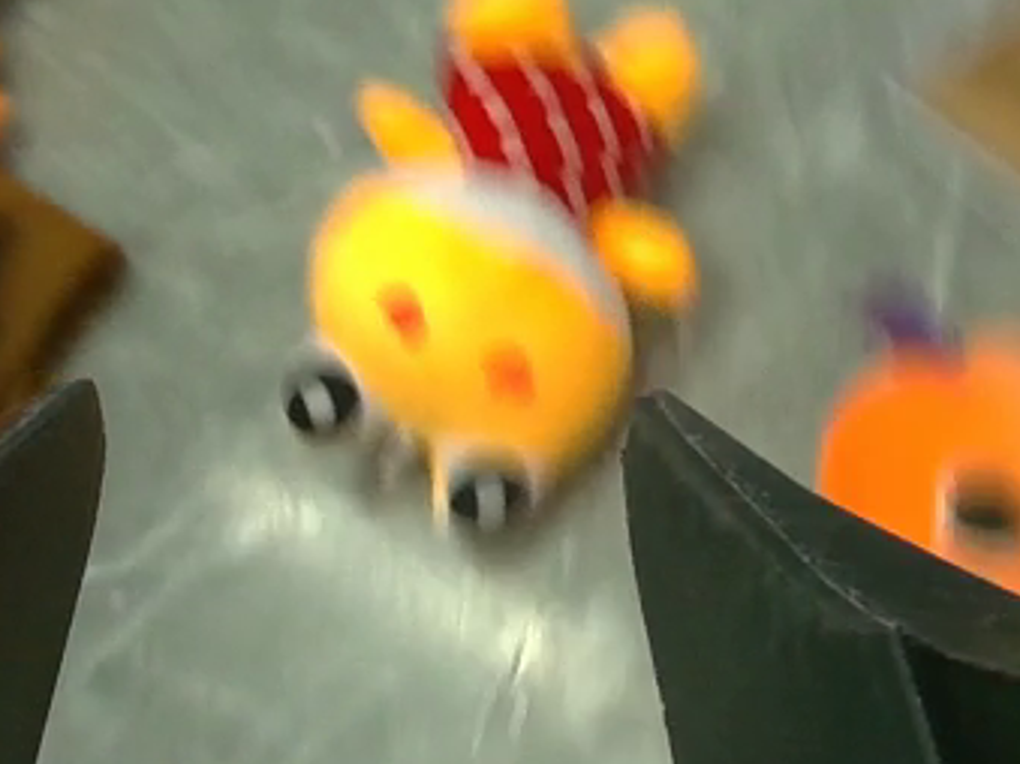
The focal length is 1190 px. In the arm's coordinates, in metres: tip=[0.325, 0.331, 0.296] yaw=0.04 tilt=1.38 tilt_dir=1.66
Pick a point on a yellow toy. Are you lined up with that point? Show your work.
Yellow toy: pixel (479, 269)
Where the gripper would land if lowered vertically: (602, 720)
Offset right in the image: about -0.021 m
Offset up in the image: about 0.128 m
Image right, in the arm's axes = (cos(yaw), sin(yaw)) = (cos(0.04), sin(0.04)) = (0.999, 0.040)
Image up, in the arm's axes = (-sin(yaw), cos(yaw)) = (-0.040, 0.999)
Move = offset right * image right + offset up * image up = -0.021 * (0.999, 0.040) + 0.128 * (-0.040, 0.999) = (-0.026, 0.127) m
Target = tip + move = (0.325, 0.331) + (-0.026, 0.127) = (0.299, 0.458) m
Distance to move = sqrt((-0.026)^2 + 0.127^2) = 0.130 m
Lined up (within 0.02 m)? 0.130 >= 0.02, so no
